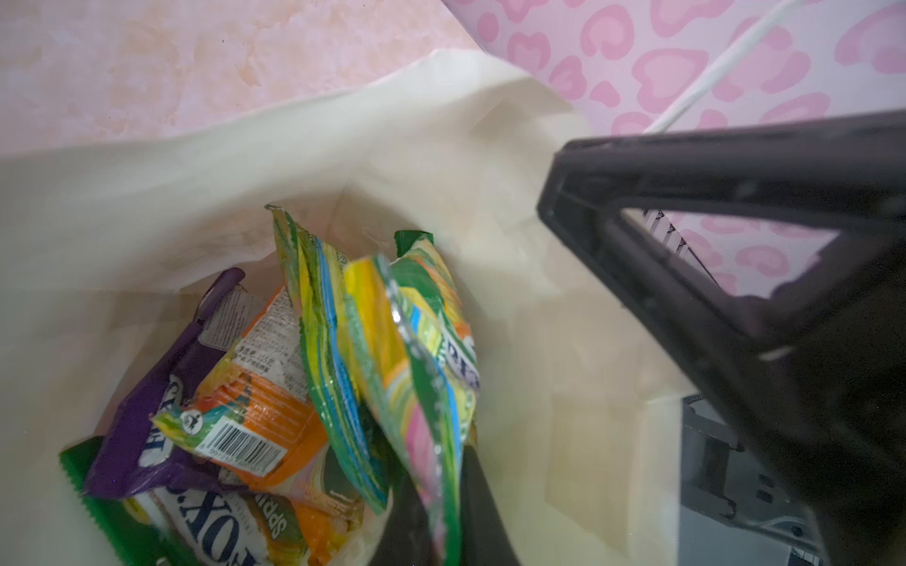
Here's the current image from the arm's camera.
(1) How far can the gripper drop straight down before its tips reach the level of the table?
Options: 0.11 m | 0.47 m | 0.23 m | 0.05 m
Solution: 0.23 m
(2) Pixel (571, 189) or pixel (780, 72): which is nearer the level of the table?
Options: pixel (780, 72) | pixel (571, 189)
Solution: pixel (780, 72)
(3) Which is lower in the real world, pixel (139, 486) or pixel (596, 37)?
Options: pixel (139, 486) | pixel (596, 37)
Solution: pixel (596, 37)
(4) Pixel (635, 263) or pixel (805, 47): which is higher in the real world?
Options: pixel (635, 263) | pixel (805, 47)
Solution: pixel (635, 263)
